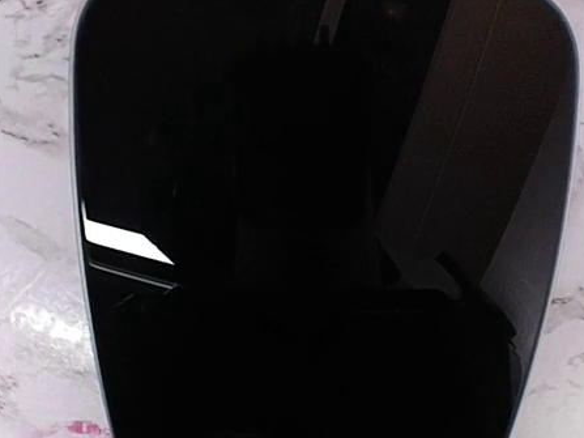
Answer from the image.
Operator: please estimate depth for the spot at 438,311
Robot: Approx. 8.3 centimetres.
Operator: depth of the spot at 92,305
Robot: Approx. 8.7 centimetres.
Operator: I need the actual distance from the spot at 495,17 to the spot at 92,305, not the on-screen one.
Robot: Approx. 10.3 centimetres.
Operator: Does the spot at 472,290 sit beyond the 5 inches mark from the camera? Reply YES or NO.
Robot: NO.
